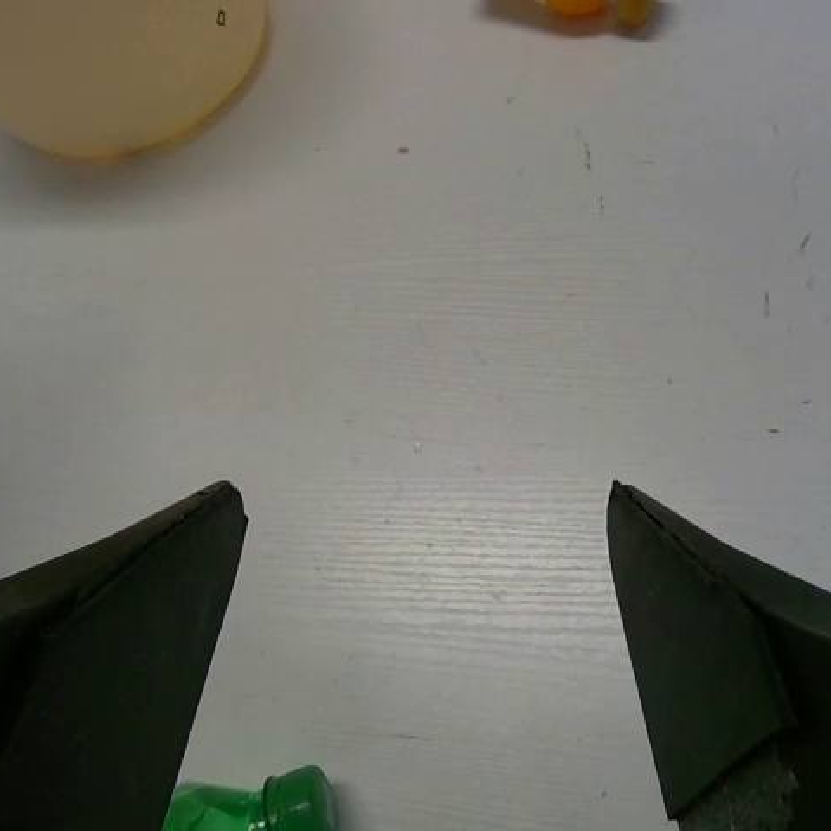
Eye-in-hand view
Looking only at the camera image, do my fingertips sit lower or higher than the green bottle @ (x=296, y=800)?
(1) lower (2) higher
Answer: 2
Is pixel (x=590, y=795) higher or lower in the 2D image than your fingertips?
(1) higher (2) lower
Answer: 2
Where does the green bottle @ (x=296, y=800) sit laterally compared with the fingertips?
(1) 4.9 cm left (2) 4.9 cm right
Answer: 1
